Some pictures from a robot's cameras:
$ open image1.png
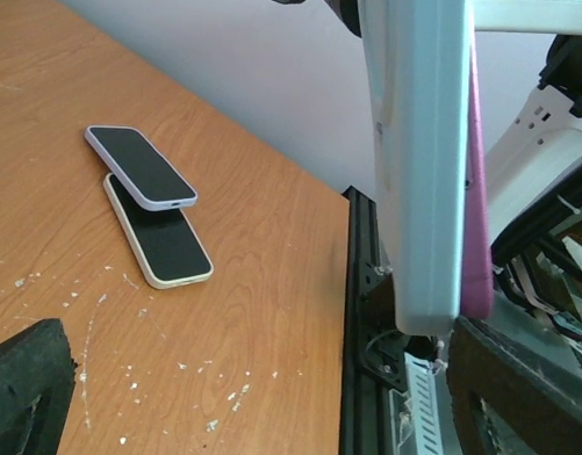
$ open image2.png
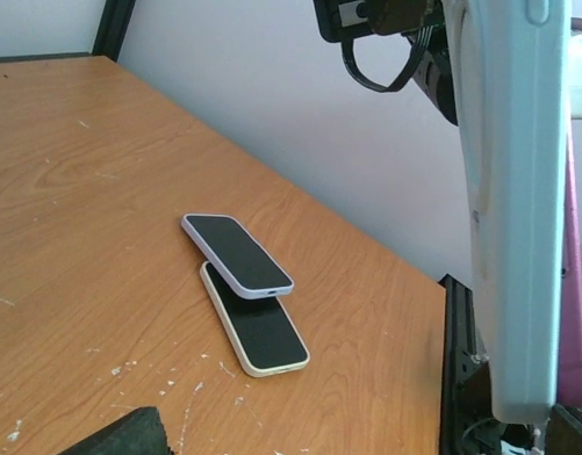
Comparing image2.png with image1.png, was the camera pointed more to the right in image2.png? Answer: no
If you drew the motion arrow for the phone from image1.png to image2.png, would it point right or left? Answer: right
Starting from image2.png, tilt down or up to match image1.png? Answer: down
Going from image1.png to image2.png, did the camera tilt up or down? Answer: up
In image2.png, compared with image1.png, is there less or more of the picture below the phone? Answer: less
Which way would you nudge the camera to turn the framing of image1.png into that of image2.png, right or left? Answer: left
